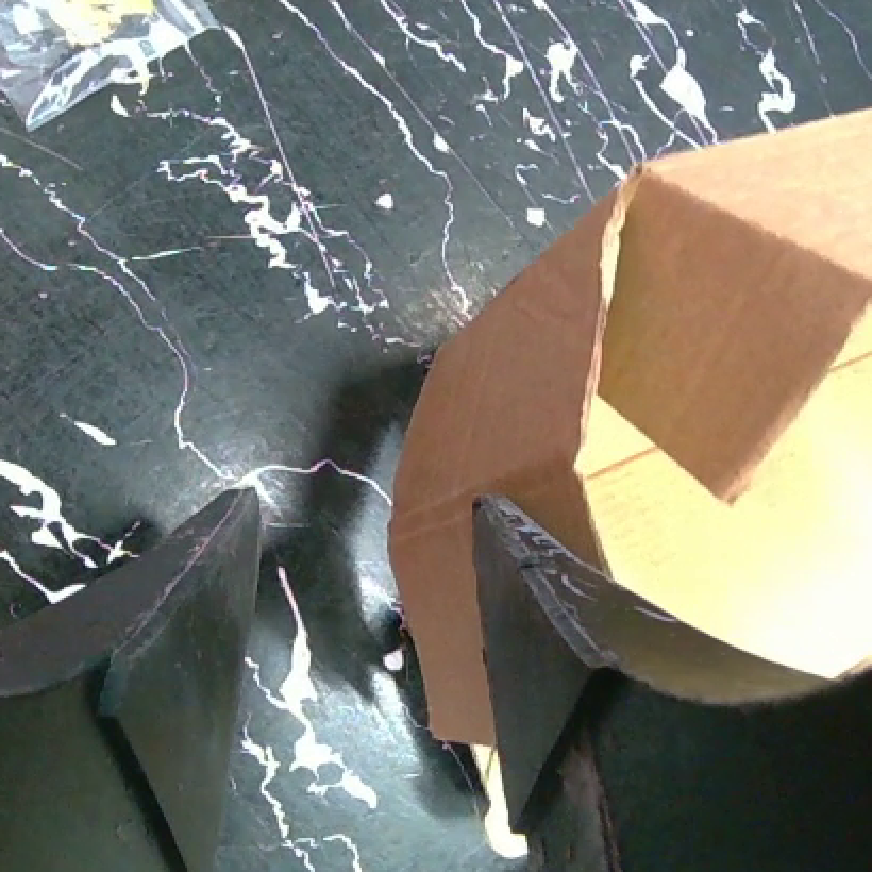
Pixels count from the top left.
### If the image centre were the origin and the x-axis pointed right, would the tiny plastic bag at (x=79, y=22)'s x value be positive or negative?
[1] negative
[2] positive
[1] negative

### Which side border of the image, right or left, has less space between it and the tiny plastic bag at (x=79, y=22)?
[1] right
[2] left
[2] left

